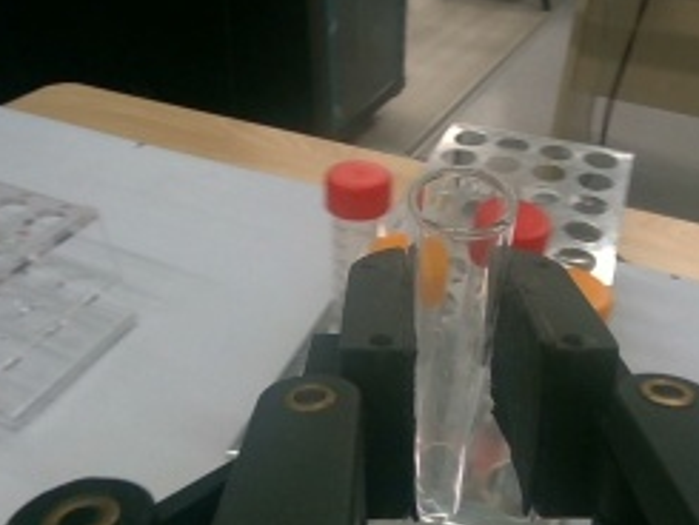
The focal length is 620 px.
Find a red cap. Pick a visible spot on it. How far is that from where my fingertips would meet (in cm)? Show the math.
Where the fingertips would meet: pixel (456, 344), depth ≈ 11.2 cm
Red cap: pixel (360, 178), depth ≈ 19.0 cm
Forward = object depth − fingertip depth = 19.0 − 11.2 = 7.8 cm
Right of the fingertips ≈ -2.3 cm
Down from the fingertips ≈ -4.6 cm
Total distance = √(forward² + right² + down²) = √(7.8² + (-2.3)² + (-4.6)²) = 9.3 cm
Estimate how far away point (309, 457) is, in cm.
6.4
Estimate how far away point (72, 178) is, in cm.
44.1
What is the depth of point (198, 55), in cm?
136.3
